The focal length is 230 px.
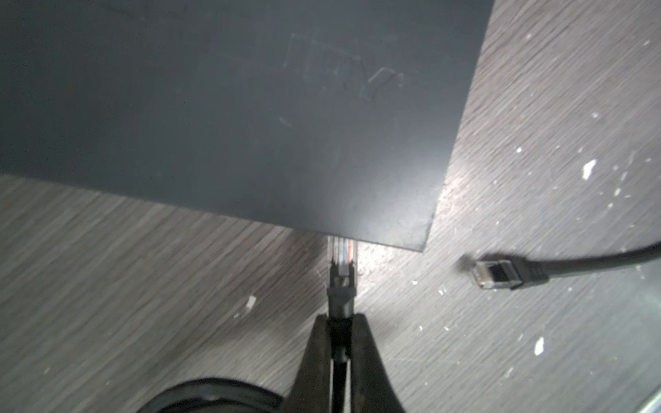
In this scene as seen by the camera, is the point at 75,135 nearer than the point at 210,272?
Yes

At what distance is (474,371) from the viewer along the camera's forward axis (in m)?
0.139

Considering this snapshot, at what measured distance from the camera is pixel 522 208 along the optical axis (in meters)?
0.127

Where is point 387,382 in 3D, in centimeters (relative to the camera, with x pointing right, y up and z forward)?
(1.3, -4.6, 6.1)

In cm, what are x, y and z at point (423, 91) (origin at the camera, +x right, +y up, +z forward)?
(3.1, 3.6, 8.3)

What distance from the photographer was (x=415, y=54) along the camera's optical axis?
0.264 feet

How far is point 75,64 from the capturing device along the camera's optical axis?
0.064 metres

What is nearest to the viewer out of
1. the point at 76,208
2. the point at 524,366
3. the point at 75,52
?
the point at 75,52

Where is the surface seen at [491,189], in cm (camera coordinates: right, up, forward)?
(8.0, 0.4, 12.1)

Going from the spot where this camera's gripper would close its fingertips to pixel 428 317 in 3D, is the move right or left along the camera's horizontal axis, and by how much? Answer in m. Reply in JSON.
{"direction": "right", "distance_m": 0.050}

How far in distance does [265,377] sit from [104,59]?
0.432 ft

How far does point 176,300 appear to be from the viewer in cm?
9.9

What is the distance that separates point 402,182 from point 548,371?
0.568 ft

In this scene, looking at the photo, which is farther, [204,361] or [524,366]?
[524,366]

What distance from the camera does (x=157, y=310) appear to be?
0.098 meters

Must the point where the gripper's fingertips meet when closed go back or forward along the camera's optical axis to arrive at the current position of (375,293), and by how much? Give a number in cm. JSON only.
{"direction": "forward", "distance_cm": 2.3}

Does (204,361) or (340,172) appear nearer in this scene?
(340,172)

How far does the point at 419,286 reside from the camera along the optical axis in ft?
0.400

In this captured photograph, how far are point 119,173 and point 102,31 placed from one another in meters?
0.036

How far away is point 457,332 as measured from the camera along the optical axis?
132 mm

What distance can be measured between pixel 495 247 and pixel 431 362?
0.071m

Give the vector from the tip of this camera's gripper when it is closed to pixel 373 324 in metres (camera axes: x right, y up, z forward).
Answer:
(0.019, -0.011, 0.026)

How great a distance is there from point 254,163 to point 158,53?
0.039 meters

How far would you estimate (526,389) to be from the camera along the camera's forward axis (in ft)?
0.494

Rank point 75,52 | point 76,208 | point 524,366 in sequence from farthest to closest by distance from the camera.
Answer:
point 524,366 > point 76,208 > point 75,52

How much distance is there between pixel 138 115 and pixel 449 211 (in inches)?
5.11

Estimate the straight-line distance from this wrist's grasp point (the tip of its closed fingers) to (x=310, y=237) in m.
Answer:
0.038
